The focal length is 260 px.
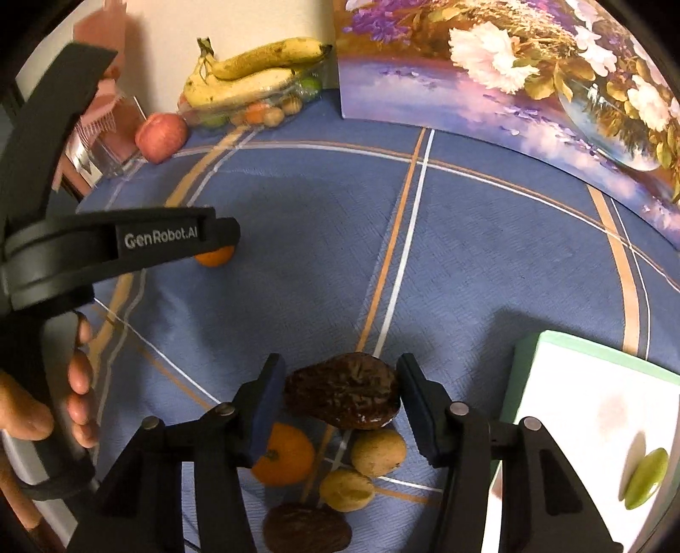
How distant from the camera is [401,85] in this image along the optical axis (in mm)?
190

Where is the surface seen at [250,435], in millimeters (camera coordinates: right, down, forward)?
(-26, 42, 65)

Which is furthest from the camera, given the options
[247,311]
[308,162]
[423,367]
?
[308,162]

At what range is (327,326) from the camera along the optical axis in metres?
0.15

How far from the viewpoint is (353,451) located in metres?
0.10

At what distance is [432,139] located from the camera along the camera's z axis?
20.8cm

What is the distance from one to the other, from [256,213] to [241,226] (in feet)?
0.05

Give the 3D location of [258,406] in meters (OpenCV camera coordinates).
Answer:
(-0.026, 0.037, 0.076)

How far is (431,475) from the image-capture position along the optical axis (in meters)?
0.10

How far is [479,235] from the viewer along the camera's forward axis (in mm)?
154

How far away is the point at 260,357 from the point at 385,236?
0.354 feet

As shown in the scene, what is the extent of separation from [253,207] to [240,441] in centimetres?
17.6

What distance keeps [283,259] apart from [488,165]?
0.637 feet

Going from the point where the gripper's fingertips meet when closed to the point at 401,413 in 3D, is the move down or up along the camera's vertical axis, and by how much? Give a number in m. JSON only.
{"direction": "down", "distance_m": 0.026}

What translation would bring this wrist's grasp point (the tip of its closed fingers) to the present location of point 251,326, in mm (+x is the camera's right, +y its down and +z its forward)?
(-55, -15, 23)

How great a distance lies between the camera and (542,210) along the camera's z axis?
15.6 cm

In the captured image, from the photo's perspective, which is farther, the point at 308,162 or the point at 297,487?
the point at 308,162

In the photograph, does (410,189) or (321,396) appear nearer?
(321,396)

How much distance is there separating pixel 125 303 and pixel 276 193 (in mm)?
169

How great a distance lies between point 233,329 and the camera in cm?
15.3

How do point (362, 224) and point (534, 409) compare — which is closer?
point (534, 409)

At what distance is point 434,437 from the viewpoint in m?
0.06

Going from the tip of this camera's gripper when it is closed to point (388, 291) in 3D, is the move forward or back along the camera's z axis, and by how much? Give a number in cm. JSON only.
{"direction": "forward", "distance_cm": 2.0}

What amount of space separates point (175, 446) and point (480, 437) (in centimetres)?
9.0

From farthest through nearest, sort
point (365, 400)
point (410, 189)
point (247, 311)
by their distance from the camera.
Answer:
point (410, 189) → point (247, 311) → point (365, 400)

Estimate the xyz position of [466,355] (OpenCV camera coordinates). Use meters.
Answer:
(0.070, 0.035, 0.127)

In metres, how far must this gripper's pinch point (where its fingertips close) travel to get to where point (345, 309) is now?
0.03
